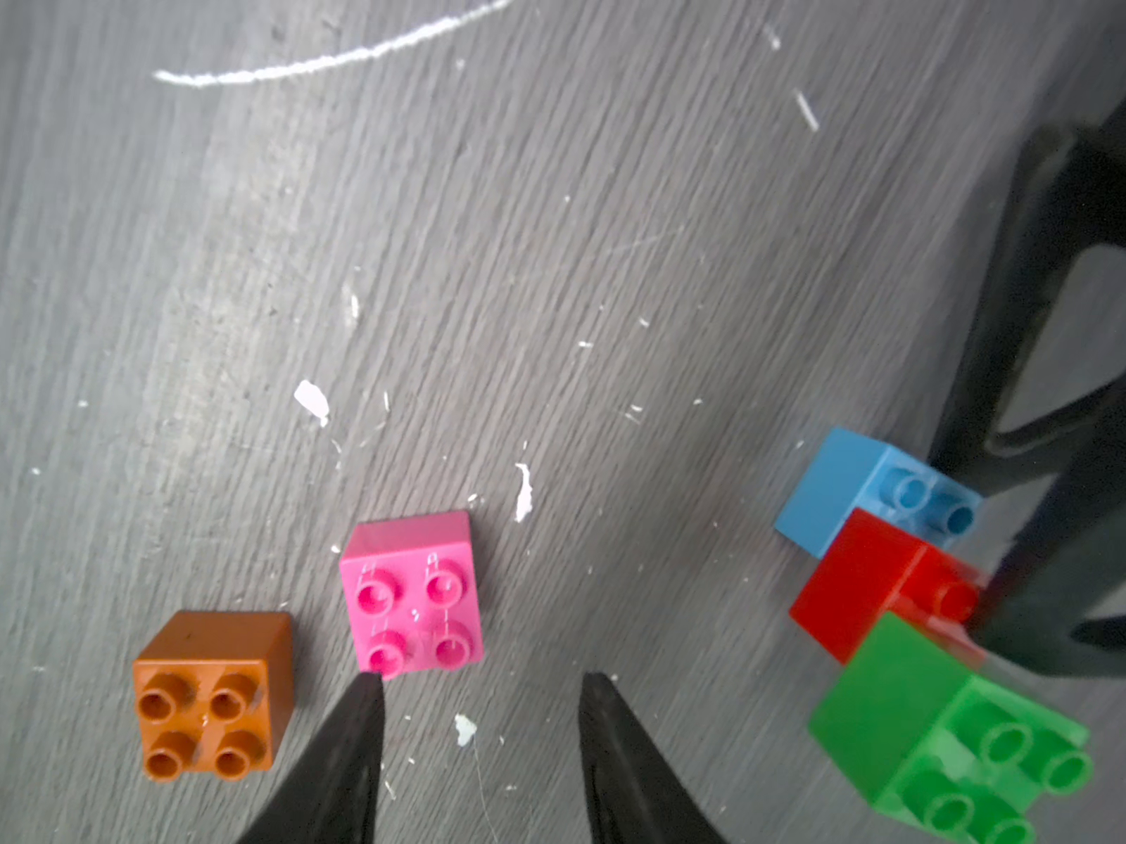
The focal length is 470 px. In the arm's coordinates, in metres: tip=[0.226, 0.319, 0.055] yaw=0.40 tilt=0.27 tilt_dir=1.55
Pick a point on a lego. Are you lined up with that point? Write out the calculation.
Lego: at (410, 591)
Going straight down, the gripper lands at: (486, 582)
Gap right in the image ≈ -0.020 m
Gap up in the image ≈ 0.009 m
Image right, in the arm's axes = (cos(yaw), sin(yaw)) = (cos(0.40), sin(0.40)) = (0.921, 0.389)
Image up, in the arm's axes = (-sin(yaw), cos(yaw)) = (-0.389, 0.921)
Move = gap right * image right + gap up * image up = -0.020 * (0.921, 0.389) + 0.009 * (-0.389, 0.921) = (-0.022, 0.001) m
New position = tip + move = (0.226, 0.319) + (-0.022, 0.001) = (0.204, 0.320) m
Distance to move = sqrt((-0.022)^2 + 0.001^2) = 0.022 m
Lined up (within 0.02 m)? 0.022 >= 0.02, so no
